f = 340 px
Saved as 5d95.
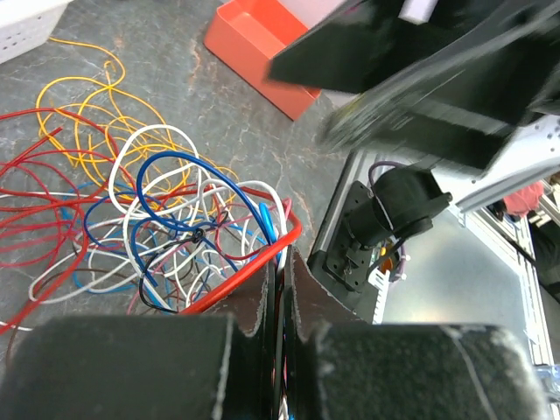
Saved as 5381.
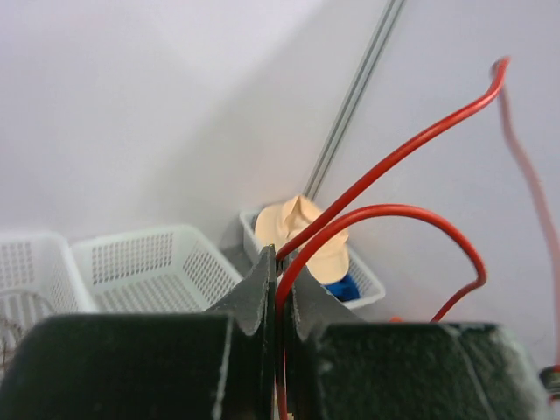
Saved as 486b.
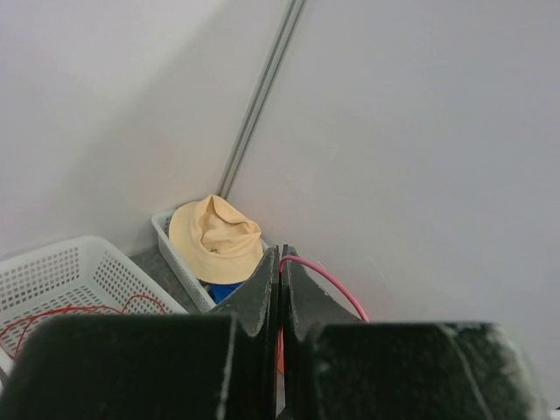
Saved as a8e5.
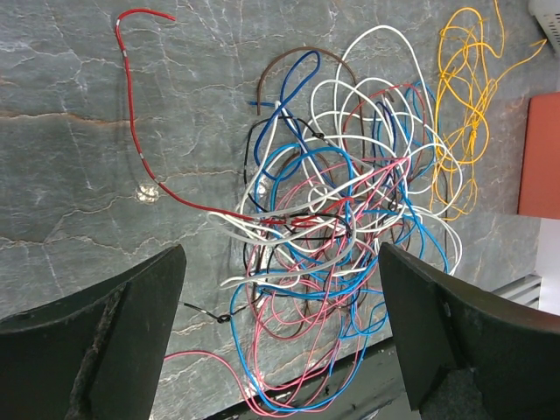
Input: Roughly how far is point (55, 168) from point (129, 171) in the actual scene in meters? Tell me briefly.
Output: roughly 0.033 m
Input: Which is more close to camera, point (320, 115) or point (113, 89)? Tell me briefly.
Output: It looks like point (113, 89) is nearer.
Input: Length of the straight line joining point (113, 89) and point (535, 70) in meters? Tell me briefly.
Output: About 0.645 m.
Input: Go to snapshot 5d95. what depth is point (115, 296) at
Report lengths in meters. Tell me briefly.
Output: Around 0.304 m.
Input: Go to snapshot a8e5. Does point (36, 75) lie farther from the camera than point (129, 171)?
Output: no
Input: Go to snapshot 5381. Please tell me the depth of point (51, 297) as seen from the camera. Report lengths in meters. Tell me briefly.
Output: Its depth is about 0.584 m.
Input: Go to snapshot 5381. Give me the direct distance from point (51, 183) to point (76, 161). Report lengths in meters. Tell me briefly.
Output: Close to 0.053 m.
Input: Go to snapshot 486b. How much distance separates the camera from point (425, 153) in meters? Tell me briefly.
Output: Maybe 0.689 m.
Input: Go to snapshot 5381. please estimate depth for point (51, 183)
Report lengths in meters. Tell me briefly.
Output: Maybe 0.561 m.
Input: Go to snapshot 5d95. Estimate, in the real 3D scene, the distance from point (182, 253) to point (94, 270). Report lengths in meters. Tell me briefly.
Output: roughly 0.083 m
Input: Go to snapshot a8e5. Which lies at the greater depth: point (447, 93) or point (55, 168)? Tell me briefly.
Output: Point (447, 93) is the more distant one.
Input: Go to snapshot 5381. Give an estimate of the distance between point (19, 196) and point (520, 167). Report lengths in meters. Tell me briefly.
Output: Best guess: 0.865 m.
